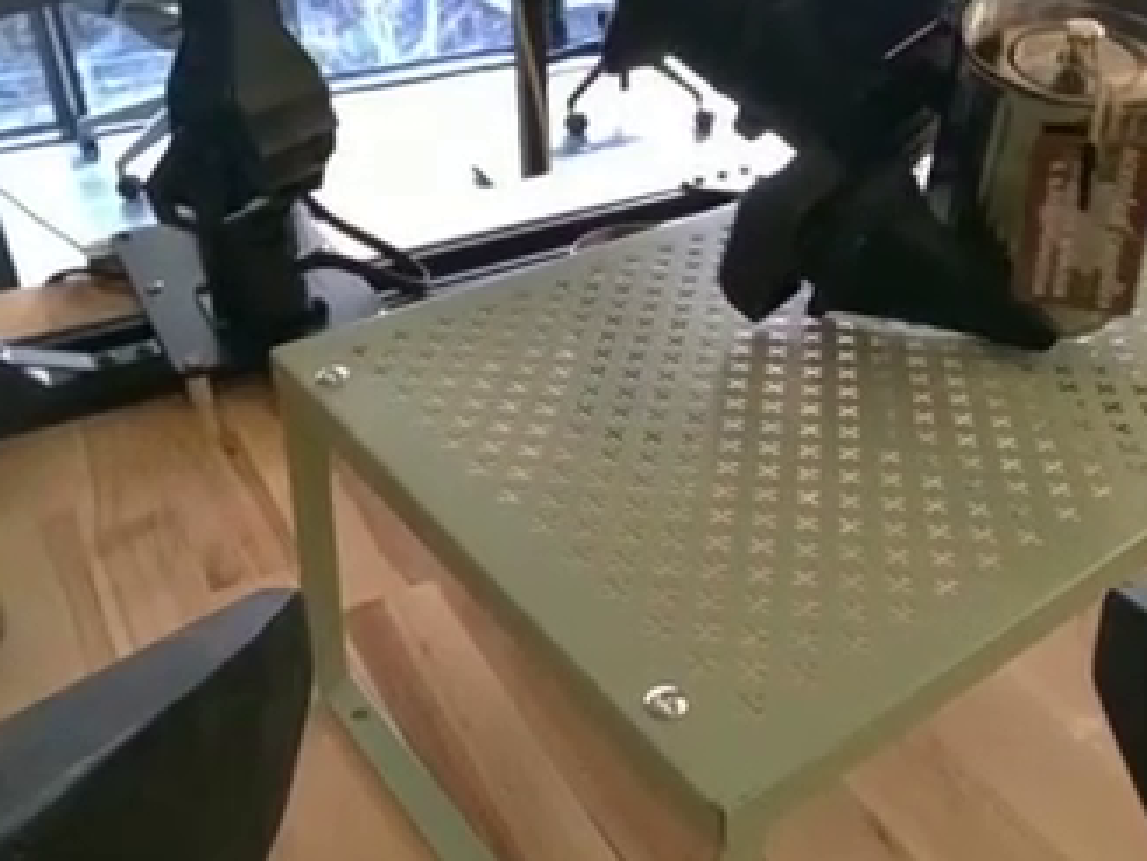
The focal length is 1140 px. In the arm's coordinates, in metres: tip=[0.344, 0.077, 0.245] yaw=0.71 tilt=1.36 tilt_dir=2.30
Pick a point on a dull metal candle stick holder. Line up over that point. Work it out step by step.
Dull metal candle stick holder: at (1078, 134)
Spot straight below the gripper: below the picture
Error right in the picture ≈ 0.119 m
Error up in the picture ≈ 0.241 m
Picture right, in the arm's axes = (cos(yaw), sin(yaw)) = (cos(0.71), sin(0.71)) = (0.758, 0.652)
Picture up, in the arm's axes = (-sin(yaw), cos(yaw)) = (-0.652, 0.758)
Move = error right × picture right + error up × picture up = 0.119 × (0.758, 0.652) + 0.241 × (-0.652, 0.758) = (-0.067, 0.260) m
Target = tip + move = (0.344, 0.077) + (-0.067, 0.260) = (0.277, 0.337) m
Length of the move = √((-0.067)² + 0.260²) = 0.268 m
Lined up already (within 0.02 m)? 0.268 ≥ 0.02, so no
